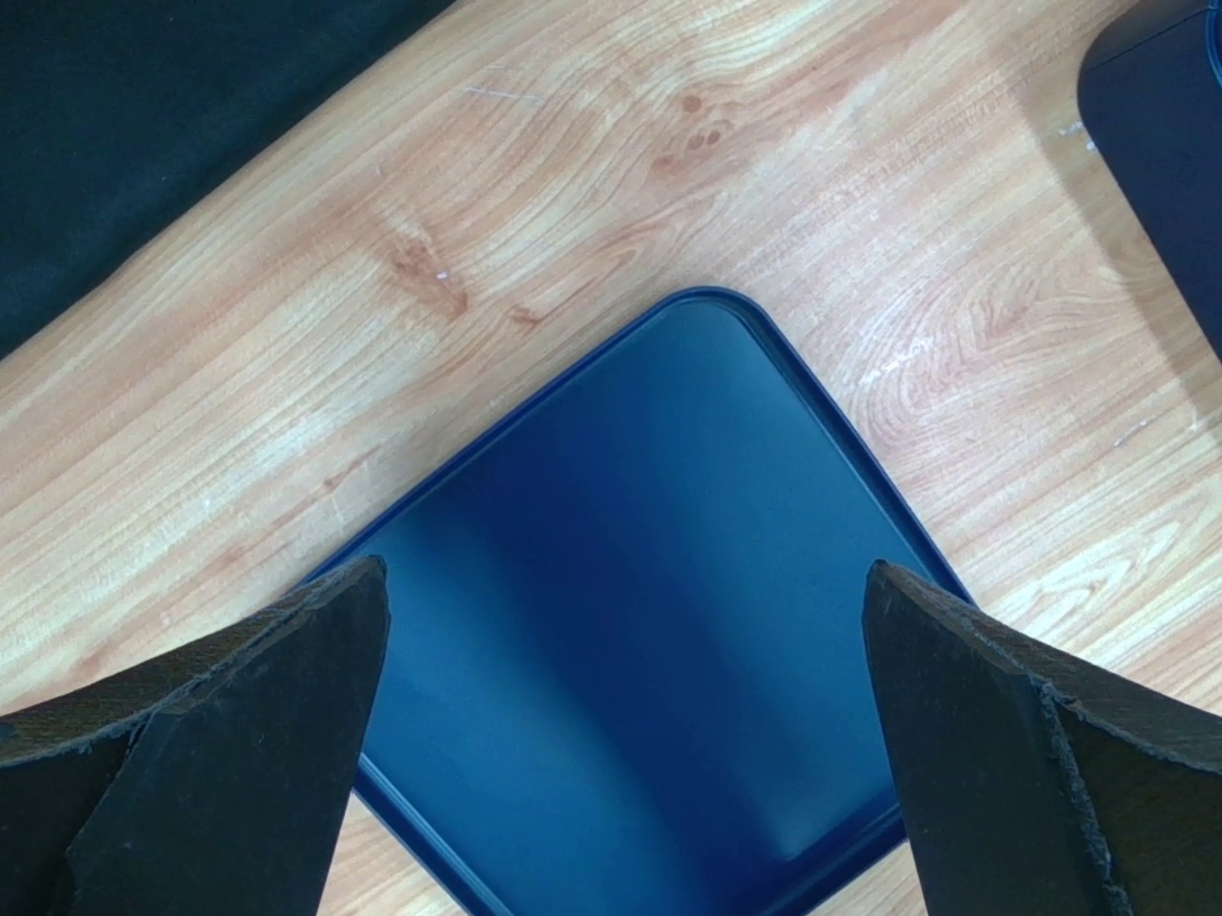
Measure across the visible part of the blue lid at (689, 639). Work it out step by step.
True size ≈ 19.1 cm
Endpoints: (412, 850), (891, 487)
Apparent size = √((891 - 412)² + (850 - 487)²) = 601 px
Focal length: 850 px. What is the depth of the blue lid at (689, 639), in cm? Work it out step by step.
Distance = focal length × true size / apparent size = 850 × 19.1 / 601 = 27.0 cm
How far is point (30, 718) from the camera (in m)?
0.08
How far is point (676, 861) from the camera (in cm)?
28.2
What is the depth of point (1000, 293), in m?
0.26
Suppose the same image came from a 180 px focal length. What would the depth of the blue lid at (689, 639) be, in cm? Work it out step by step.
Distance = focal length × true size / apparent size = 180 × 19.1 / 601 = 5.7 cm
